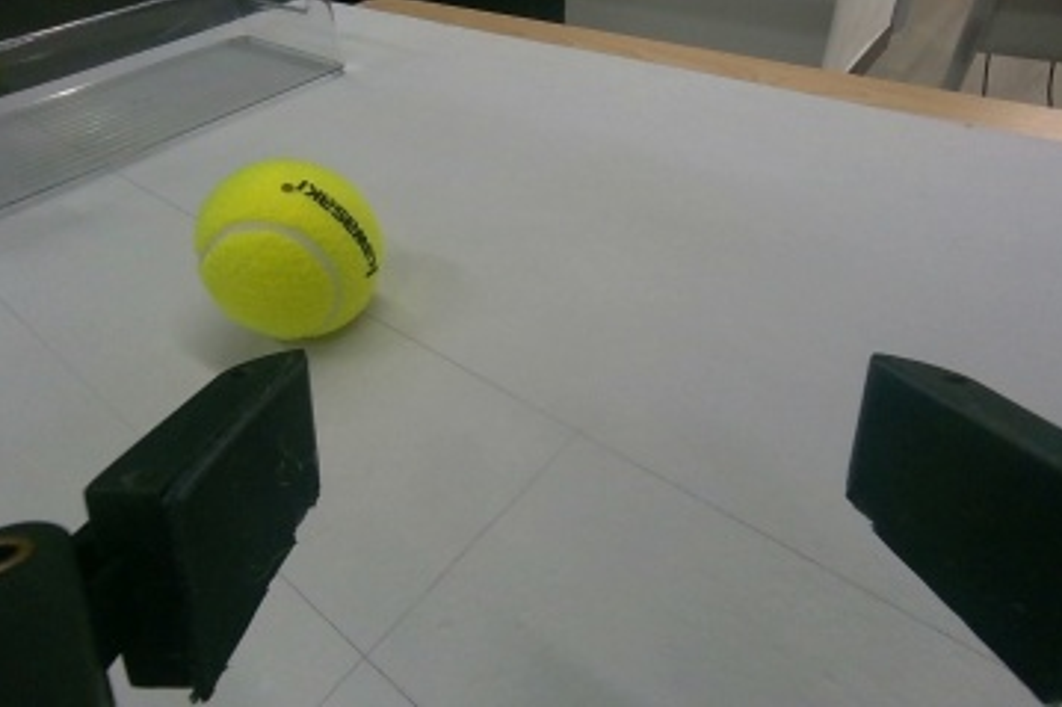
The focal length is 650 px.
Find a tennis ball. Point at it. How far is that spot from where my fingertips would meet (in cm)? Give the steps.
Where the fingertips would meet: pixel (573, 389), depth ≈ 11.2 cm
Tennis ball: pixel (285, 241), depth ≈ 21.4 cm
Forward = object depth - fingertip depth = 21.4 - 11.2 = 10.2 cm
Right of the fingertips ≈ -8.8 cm
Down from the fingertips ≈ -4.3 cm
Total distance = sqrt(forward^2 + right^2 + down^2) = sqrt(10.2^2 + (-8.8)^2 + (-4.3)^2) = 14.1 cm
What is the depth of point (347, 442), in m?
0.217
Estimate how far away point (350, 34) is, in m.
0.545
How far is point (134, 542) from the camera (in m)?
0.062
